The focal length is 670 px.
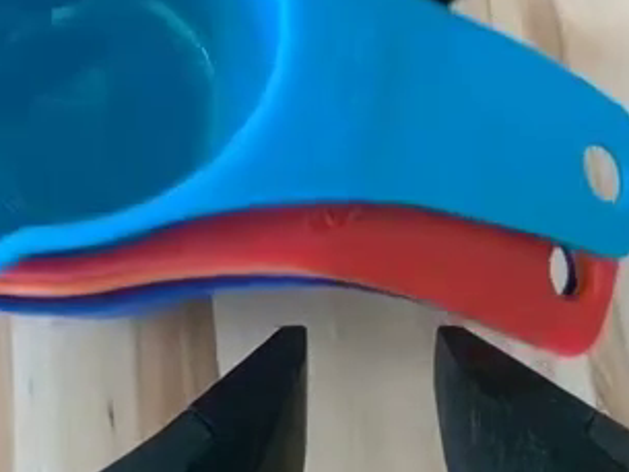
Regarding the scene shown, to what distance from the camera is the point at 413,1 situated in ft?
0.325

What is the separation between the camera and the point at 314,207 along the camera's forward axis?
0.091 m

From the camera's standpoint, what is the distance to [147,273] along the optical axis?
0.285ft

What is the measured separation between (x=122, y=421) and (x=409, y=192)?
3.45 inches

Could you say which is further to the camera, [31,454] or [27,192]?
[31,454]

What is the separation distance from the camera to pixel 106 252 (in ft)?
0.282

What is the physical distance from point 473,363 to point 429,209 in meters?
0.022

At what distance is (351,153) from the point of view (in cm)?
9.0

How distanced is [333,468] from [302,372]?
68 mm

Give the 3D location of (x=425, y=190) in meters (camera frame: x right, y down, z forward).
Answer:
(0.016, -0.006, 0.093)

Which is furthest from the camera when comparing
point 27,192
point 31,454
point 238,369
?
point 31,454

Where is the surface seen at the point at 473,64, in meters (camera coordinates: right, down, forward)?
(0.024, -0.026, 0.101)

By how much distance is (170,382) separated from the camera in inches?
5.77

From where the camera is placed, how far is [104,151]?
0.389 feet

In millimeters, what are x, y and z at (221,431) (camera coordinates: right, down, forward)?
(-10, 20, 69)

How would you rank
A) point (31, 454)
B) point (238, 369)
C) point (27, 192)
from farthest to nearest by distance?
point (31, 454) > point (27, 192) > point (238, 369)

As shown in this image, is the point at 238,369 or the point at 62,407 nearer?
the point at 238,369

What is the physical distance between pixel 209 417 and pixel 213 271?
0.072ft

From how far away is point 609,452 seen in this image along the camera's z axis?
6.5cm

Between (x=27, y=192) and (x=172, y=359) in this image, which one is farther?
(x=172, y=359)

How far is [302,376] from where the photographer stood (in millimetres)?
87

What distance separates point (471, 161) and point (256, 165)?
0.107 feet
